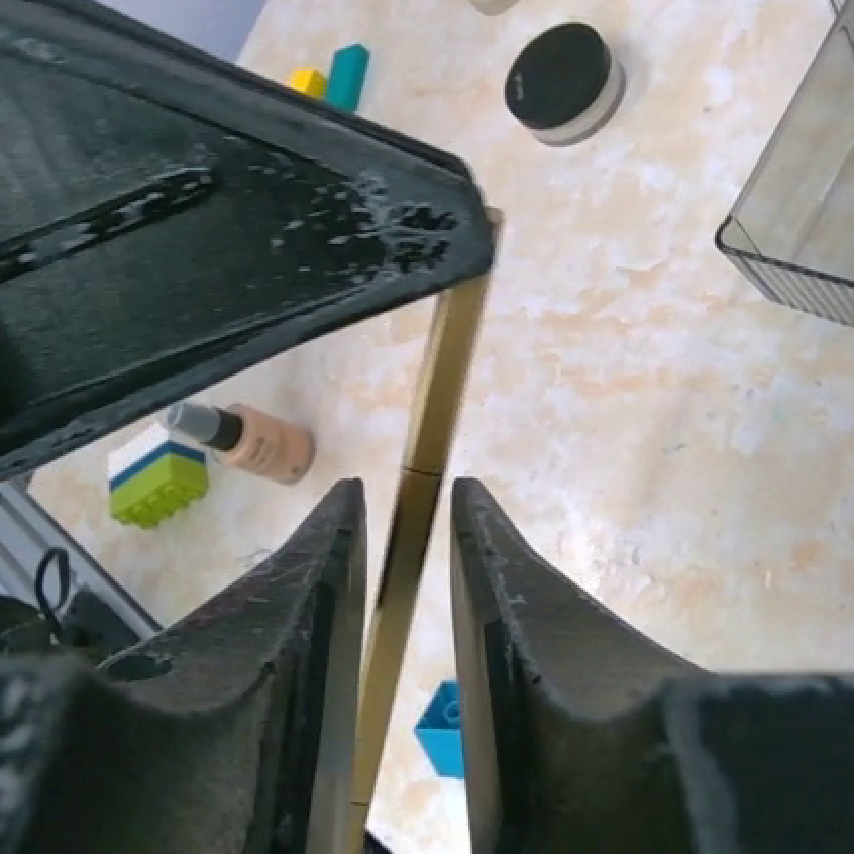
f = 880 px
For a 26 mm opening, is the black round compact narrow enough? No.
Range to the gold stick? ~124 mm.
